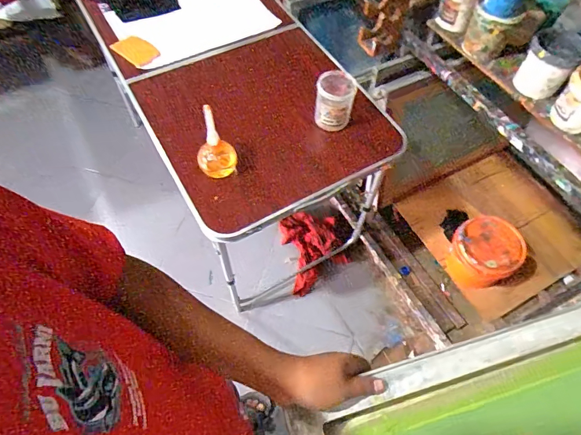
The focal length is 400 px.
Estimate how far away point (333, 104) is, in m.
0.999
